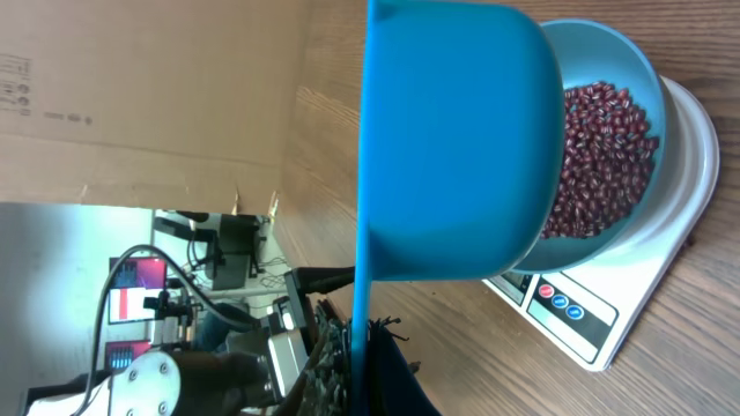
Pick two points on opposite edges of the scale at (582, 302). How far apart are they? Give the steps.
Real span: about 19.3 cm
Opposite edges: (540, 330), (715, 132)
Span in pixels = sqrt((715 - 540)^2 + (330 - 132)^2) = 264 px
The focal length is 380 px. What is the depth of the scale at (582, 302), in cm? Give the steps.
Depth = focal length * real span / span in pixels = 380 * 19.3 / 264 = 27.8 cm
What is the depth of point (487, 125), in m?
0.089
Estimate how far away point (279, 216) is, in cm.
103.7
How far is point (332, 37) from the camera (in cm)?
79.3
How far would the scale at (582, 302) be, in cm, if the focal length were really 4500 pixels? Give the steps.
Depth = focal length * real span / span in pixels = 4500 * 19.3 / 264 = 329.0 cm
